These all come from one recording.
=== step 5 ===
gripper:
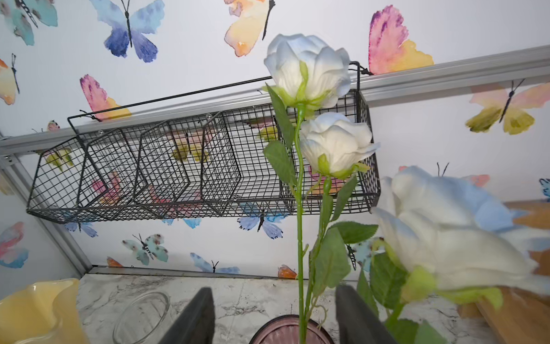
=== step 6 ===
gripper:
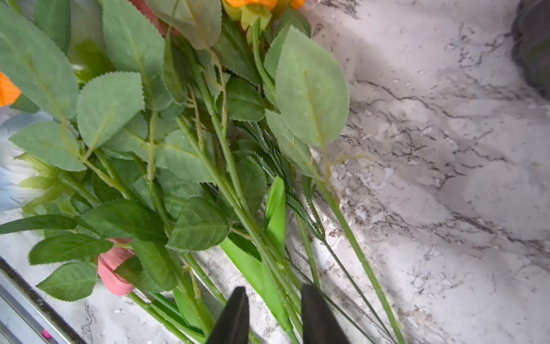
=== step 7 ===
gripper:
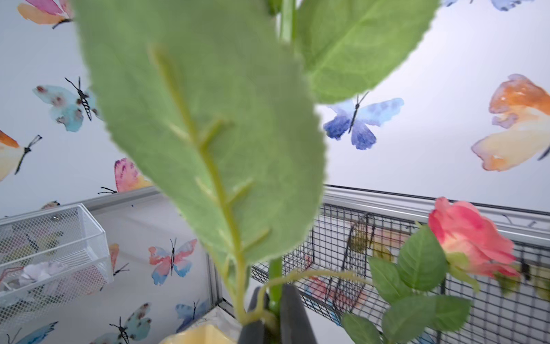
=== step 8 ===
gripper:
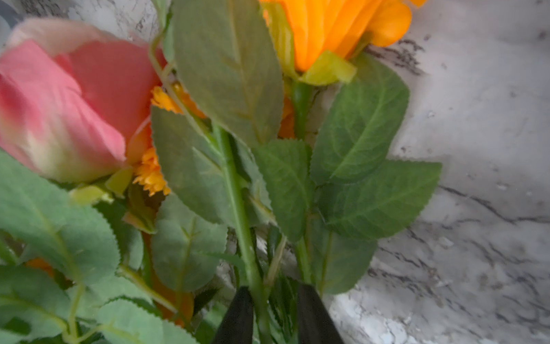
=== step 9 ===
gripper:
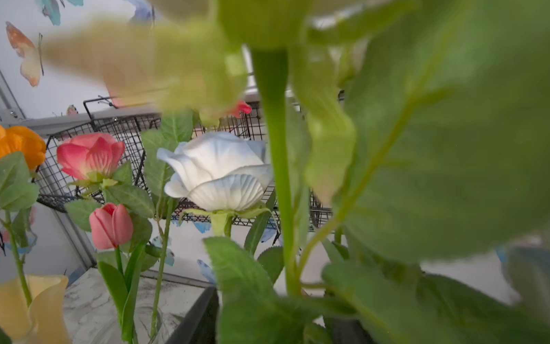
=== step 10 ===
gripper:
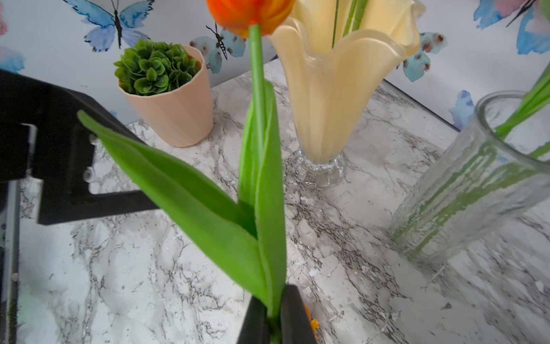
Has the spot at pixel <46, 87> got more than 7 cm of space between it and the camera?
Yes
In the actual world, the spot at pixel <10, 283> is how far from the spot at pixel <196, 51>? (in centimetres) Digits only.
40.4
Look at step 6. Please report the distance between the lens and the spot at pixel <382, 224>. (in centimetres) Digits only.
18.7
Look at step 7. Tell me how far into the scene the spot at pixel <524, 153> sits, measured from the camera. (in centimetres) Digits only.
29.9
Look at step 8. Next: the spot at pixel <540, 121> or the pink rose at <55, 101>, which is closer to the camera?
pink rose at <55, 101>
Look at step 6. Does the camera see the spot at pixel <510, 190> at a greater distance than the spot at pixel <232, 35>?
Yes
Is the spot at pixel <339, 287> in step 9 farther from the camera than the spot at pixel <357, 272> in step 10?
No
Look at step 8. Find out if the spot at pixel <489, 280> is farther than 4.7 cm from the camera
Yes
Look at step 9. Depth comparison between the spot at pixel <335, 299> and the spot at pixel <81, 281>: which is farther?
spot at pixel <81, 281>
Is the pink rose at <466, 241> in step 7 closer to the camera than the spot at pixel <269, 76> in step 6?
No
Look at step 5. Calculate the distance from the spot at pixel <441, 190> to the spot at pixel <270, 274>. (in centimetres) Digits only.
53.2
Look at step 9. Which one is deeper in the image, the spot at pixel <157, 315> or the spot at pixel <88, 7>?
spot at pixel <88, 7>
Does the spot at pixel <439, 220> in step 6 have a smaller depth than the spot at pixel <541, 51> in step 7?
Yes
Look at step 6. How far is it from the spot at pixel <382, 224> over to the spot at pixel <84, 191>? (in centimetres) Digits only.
24.1
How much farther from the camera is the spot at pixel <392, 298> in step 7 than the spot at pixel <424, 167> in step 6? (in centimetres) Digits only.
5.8
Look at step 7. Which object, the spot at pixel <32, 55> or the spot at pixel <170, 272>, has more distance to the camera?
spot at pixel <170, 272>
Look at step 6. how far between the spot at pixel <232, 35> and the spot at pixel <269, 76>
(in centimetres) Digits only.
3.4
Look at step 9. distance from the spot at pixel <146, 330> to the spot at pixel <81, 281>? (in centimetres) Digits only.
50.9
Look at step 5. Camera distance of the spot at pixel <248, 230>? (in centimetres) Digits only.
53.8
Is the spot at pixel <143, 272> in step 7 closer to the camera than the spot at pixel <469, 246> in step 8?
No
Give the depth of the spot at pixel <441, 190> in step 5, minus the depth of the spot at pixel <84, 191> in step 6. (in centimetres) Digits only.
-6.7
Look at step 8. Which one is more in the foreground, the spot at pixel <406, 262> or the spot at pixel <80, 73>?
spot at pixel <80, 73>
